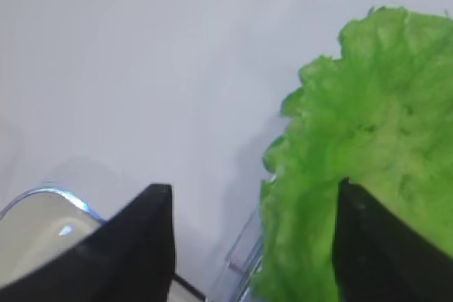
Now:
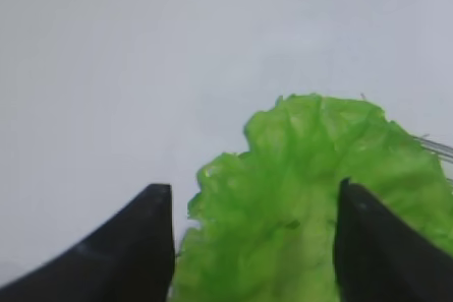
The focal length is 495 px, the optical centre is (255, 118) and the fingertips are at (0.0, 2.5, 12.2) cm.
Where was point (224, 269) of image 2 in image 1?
[313, 160]
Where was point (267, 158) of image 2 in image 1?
[356, 64]
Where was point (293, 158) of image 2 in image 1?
[377, 67]
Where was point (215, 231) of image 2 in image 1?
[311, 124]
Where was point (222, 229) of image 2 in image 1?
[316, 123]
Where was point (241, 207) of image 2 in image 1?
[332, 106]
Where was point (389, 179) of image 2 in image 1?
out of view
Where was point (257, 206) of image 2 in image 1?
[344, 107]
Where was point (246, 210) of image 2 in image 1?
[336, 110]
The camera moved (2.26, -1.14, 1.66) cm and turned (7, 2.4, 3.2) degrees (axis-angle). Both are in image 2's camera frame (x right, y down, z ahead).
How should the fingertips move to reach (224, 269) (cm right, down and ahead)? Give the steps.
Same point in image 1: (313, 160)
Lens distortion: small
Without the rotation = (313, 160) rotated by (-7, -2.4, -3.2) degrees = (297, 219)
Shift in x = 297 - 224 = 73 px
Pixels from centre = 297 - 255 = 42 px
Depth = (focal length × move right - pixels from centre × move ahead) / shift = (495 × 2.26 - 42 × 1.66) / 73 = (1118.7 - 69.72) / 73 = 1048.98 / 73 = 14.4 cm
Right of the camera = (x - centre x) × depth / focal length = (224 - 255) × 14.4 / 495 = -0.9 cm
Down from the camera = (y - centre y) × depth / focal length = (269 - 118) × 14.4 / 495 = 4.4 cm
Offset = (right, down, depth) - fingertips = (-0.9, 4.4, 14.4) - (0.0, 2.5, 12.2) = (-0.9, 1.9, 2.2) cm
Would closing now pinch that exact spot? no
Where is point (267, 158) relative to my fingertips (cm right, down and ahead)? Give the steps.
Same point in image 1: (356, 64)
Lens distortion: small
Without the rotation = (356, 64) rotated by (-7, -2.4, -3.2) degrees = (333, 120)
Shift in x = 333 - 267 = 66 px
Pixels from centre = 333 - 255 = 78 px
Depth = (focal length × move right - pixels from centre × move ahead) / shift = (495 × 2.26 - 78 × 1.66) / 66 = (1118.7 - 129.48) / 66 = 989.22 / 66 = 15.0 cm
Right of the camera = (x - centre x) × depth / focal length = (267 - 255) × 15.0 / 495 = 0.4 cm
Down from the camera = (y - centre y) × depth / focal length = (158 - 118) × 15.0 / 495 = 1.2 cm
Offset = (right, down, depth) - fingertips = (0.4, 1.2, 15.0) - (0.0, 2.5, 12.2) = (0.4, -1.3, 2.8) cm
Would closing now pinch that exact spot? no
